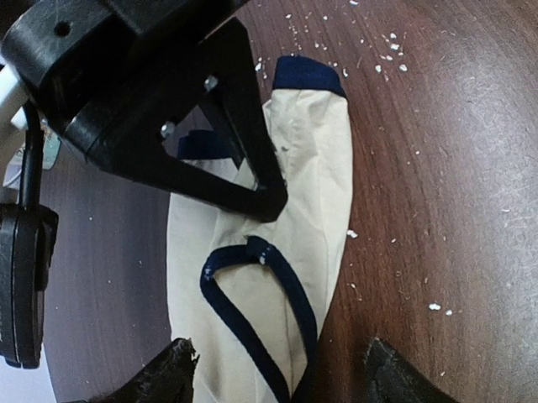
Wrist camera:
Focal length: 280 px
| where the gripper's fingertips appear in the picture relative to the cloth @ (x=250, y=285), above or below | below |
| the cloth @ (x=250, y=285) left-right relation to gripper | left |
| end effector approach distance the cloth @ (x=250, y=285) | 3 centimeters |
